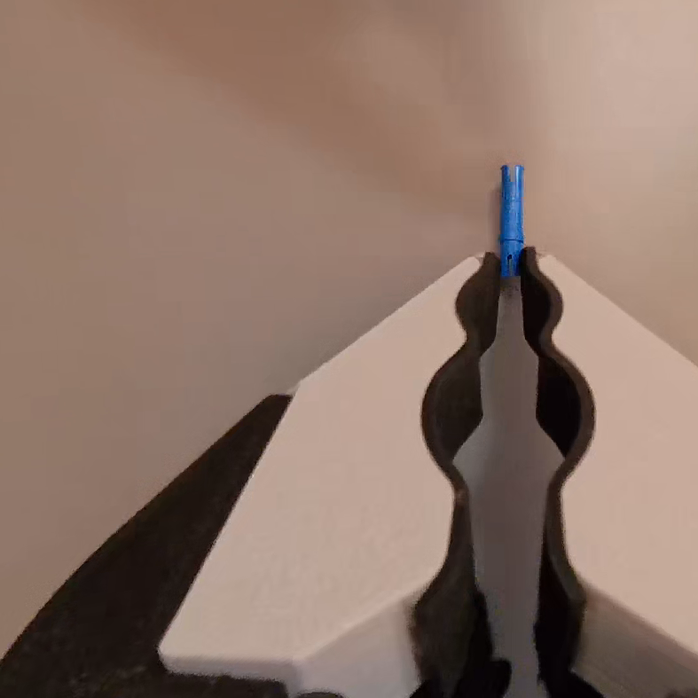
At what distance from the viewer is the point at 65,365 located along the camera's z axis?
0.173 metres

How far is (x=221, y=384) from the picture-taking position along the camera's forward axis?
16.6cm

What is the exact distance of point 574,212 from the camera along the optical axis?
15.2 cm

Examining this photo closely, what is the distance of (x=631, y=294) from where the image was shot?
0.148 m

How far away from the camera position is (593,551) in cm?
7.0

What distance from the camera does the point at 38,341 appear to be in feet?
0.573

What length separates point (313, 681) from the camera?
0.216 feet

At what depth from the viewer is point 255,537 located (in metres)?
0.080
